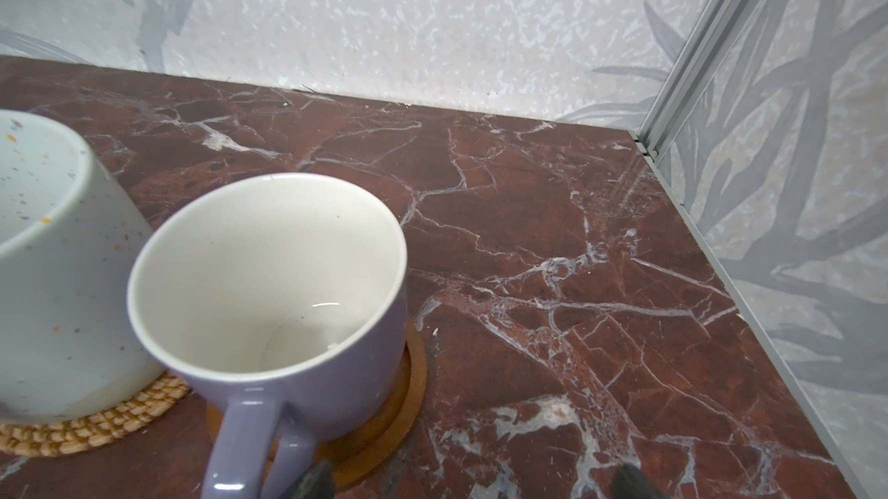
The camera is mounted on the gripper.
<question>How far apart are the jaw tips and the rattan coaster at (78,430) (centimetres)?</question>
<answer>19cm</answer>
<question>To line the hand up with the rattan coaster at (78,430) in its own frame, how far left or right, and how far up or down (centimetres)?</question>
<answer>left by 18cm, then down by 4cm</answer>
